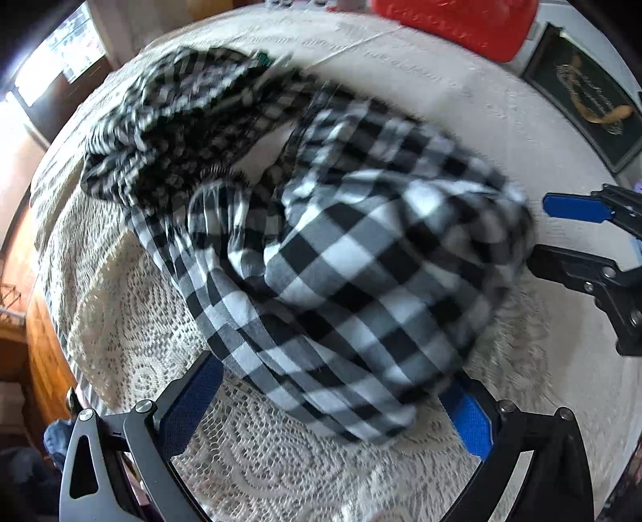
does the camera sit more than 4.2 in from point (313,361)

no

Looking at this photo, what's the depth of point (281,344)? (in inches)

Its depth is about 3 in.

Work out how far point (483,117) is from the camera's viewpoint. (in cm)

About 16 cm from the camera.

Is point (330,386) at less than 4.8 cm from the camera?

no

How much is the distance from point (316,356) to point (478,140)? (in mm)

Straight line: 207 mm.

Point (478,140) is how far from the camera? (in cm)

About 15 cm from the camera.

